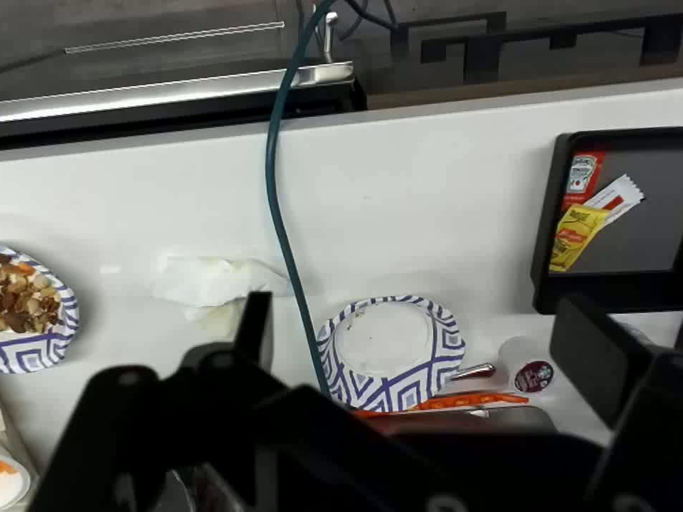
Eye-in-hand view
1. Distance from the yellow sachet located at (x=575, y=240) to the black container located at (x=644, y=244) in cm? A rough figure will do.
About 8 cm.
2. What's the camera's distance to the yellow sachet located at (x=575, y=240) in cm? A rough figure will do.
About 51 cm.
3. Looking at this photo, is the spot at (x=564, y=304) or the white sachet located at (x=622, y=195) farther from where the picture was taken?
The white sachet located at (x=622, y=195).
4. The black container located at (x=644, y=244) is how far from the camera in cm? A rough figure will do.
About 53 cm.
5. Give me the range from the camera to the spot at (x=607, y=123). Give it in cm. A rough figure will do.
About 47 cm.
